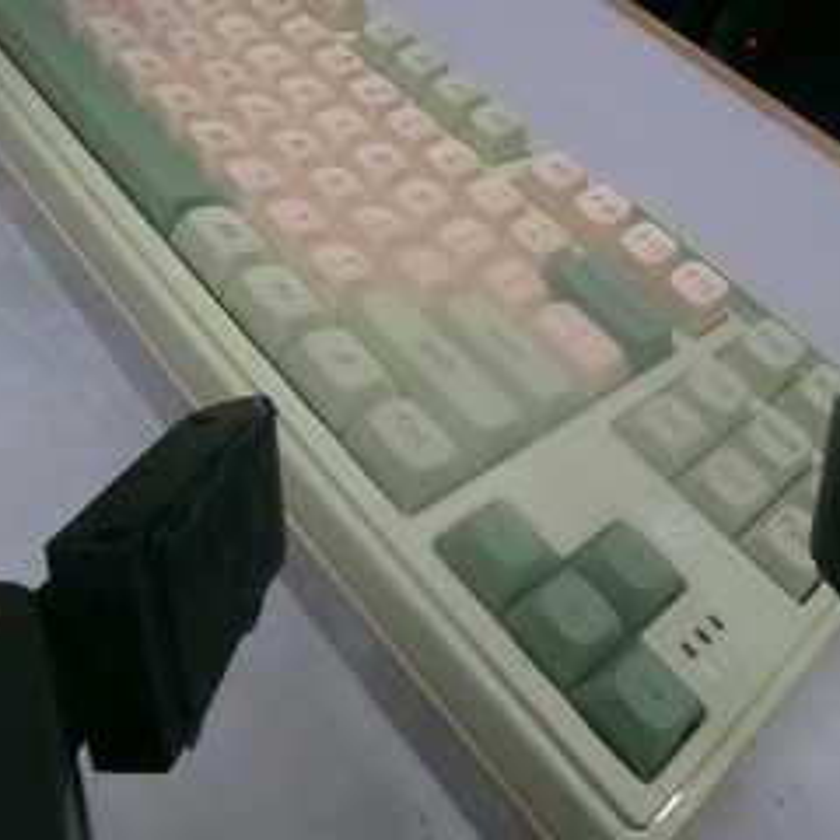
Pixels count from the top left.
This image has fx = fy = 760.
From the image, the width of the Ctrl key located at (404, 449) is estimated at 0.022 m.
